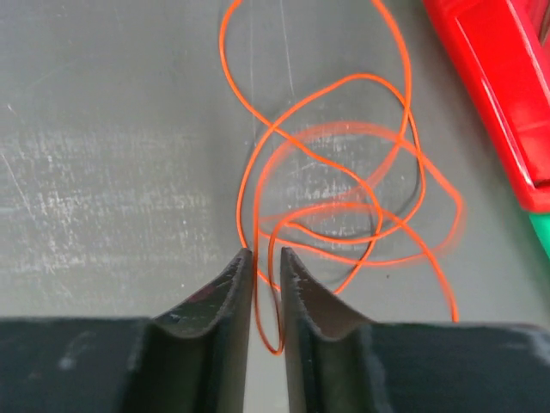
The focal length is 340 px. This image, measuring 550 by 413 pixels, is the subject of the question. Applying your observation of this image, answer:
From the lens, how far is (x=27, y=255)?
0.18 m

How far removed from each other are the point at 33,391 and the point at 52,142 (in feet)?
0.56

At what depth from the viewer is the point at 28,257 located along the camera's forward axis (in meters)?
0.18

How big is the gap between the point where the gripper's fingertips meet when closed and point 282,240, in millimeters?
45

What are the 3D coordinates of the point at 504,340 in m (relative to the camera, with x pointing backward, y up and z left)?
(-0.033, -0.013, -0.022)

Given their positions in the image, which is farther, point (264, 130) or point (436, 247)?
point (436, 247)

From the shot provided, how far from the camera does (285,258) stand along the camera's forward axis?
0.13 m

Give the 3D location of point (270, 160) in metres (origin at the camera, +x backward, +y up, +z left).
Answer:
(-0.179, 0.026, 0.002)

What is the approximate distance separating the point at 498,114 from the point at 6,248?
254 mm

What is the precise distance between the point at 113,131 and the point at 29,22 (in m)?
0.06

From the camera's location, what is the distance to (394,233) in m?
0.20

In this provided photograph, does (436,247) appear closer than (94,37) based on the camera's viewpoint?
No

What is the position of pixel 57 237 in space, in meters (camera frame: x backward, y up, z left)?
(-0.180, -0.015, 0.117)

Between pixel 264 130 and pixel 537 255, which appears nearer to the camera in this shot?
pixel 264 130

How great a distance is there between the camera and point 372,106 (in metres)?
0.18

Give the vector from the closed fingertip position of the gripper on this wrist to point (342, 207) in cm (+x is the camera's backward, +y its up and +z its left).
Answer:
(-4.2, 2.1, -4.2)

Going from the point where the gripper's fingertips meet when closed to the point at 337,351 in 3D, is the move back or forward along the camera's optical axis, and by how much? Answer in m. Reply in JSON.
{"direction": "back", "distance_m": 0.108}

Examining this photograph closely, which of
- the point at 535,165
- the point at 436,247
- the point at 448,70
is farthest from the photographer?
the point at 436,247

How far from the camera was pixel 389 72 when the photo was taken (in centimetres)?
17.2

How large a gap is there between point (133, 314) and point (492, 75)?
0.718 ft

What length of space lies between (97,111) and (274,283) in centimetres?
13.1

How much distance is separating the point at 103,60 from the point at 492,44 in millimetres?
171

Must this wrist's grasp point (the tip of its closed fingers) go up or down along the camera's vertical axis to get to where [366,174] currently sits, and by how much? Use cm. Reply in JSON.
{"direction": "up", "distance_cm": 4.0}

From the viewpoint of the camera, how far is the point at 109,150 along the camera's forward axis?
17.0 centimetres

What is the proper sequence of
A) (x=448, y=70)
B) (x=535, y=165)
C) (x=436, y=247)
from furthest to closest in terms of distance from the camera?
1. (x=436, y=247)
2. (x=448, y=70)
3. (x=535, y=165)

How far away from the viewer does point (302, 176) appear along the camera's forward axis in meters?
0.18

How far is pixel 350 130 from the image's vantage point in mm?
179
